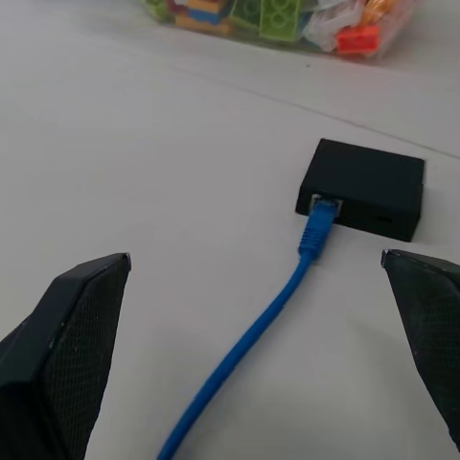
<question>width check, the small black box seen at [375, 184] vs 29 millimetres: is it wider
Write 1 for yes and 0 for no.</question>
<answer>1</answer>
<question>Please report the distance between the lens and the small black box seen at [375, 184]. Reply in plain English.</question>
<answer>Estimated at 176 millimetres.</answer>
